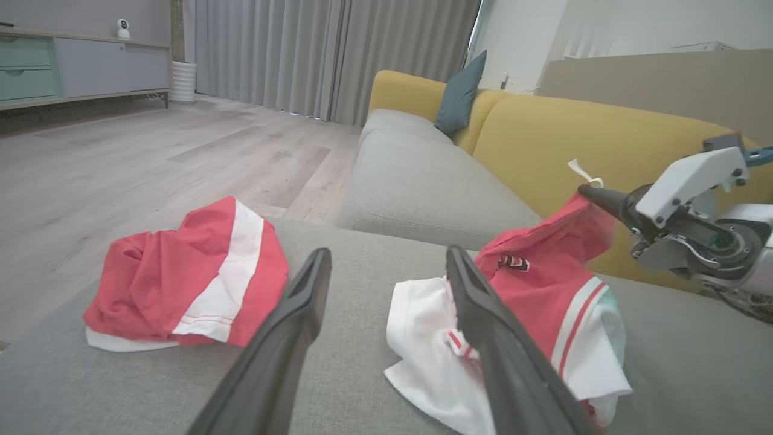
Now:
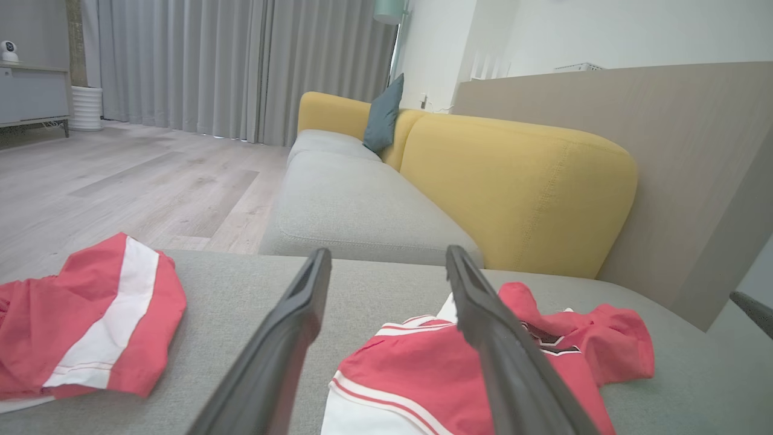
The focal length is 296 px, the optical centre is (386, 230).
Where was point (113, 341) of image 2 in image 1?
[231, 298]
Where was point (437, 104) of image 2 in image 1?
[520, 85]
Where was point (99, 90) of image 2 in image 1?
[194, 65]
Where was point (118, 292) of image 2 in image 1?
[228, 251]
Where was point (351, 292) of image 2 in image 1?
[439, 277]
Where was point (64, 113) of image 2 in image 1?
[166, 86]
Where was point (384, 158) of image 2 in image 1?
[456, 141]
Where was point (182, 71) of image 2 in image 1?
[265, 49]
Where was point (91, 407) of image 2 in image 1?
[209, 357]
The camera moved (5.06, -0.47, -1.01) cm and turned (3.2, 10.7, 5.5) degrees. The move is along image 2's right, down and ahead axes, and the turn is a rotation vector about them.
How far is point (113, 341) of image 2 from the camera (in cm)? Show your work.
In image 1: (231, 298)
Lens distortion: too large to triangulate
Depth by eye ~ 22.5 cm
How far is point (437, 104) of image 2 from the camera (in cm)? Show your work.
In image 1: (520, 85)
Lens distortion: small
With the camera's turn undone = (520, 85) rotated by (-3.2, -10.7, -5.5) degrees = (443, 104)
Parallax in x = 443 - 437 = 6 px, too small to triangulate
Depth by eye ~ 208.8 cm
